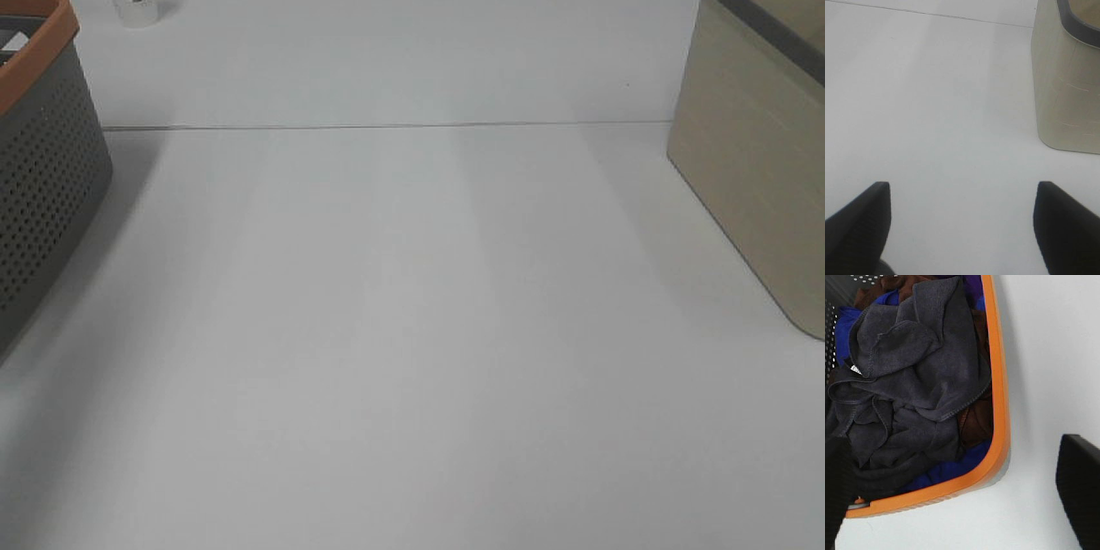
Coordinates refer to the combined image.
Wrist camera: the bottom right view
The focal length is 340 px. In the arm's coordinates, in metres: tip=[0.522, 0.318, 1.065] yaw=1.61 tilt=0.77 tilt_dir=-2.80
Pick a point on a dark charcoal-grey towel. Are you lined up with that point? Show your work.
Dark charcoal-grey towel: at (911, 376)
Where the gripper would land, going straight down: (1022, 489)
Gap right in the picture ≈ -0.118 m
Gap up in the picture ≈ 0.127 m
Picture right, in the arm's axes = (cos(yaw), sin(yaw)) = (cos(1.61), sin(1.61)) = (-0.039, 0.999)
Picture up, in the arm's axes = (-sin(yaw), cos(yaw)) = (-0.999, -0.039)
Move = gap right × picture right + gap up × picture up = -0.118 × (-0.039, 0.999) + 0.127 × (-0.999, -0.039) = (-0.122, -0.123) m
Target = tip + move = (0.522, 0.318) + (-0.122, -0.123) = (0.400, 0.195) m
Distance to move = √((-0.122)² + (-0.123)²) = 0.173 m
Lined up (within 0.02 m)? 0.173 ≥ 0.02, so no
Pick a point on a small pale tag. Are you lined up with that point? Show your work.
Small pale tag: at (854, 368)
Where the gripper would land, going straight down: (1022, 489)
Gap right in the picture ≈ -0.192 m
Gap up in the picture ≈ 0.141 m
Picture right, in the arm's axes = (cos(yaw), sin(yaw)) = (cos(1.61), sin(1.61)) = (-0.039, 0.999)
Picture up, in the arm's axes = (-sin(yaw), cos(yaw)) = (-0.999, -0.039)
Move = gap right × picture right + gap up × picture up = -0.192 × (-0.039, 0.999) + 0.141 × (-0.999, -0.039) = (-0.133, -0.197) m
Target = tip + move = (0.522, 0.318) + (-0.133, -0.197) = (0.389, 0.121) m
Distance to move = √((-0.133)² + (-0.197)²) = 0.238 m
Lined up (within 0.02 m)? 0.238 ≥ 0.02, so no
